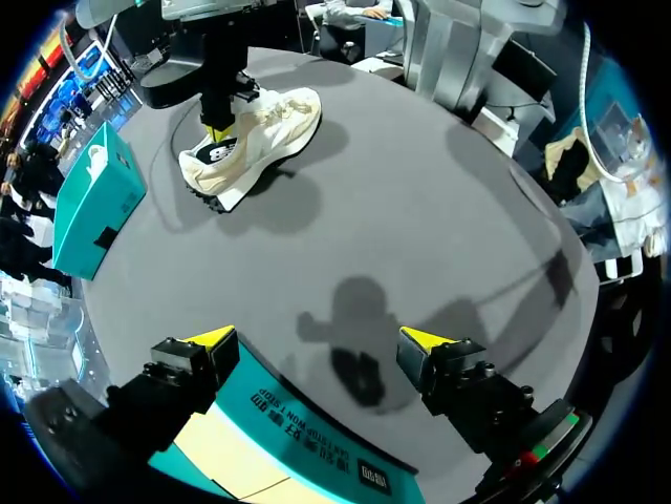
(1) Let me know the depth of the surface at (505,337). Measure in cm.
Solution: about 24.9 centimeters
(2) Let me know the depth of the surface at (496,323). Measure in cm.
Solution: about 25.8 centimeters
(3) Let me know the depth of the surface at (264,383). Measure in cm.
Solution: about 24.2 centimeters
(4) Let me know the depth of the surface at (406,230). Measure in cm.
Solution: about 31.0 centimeters
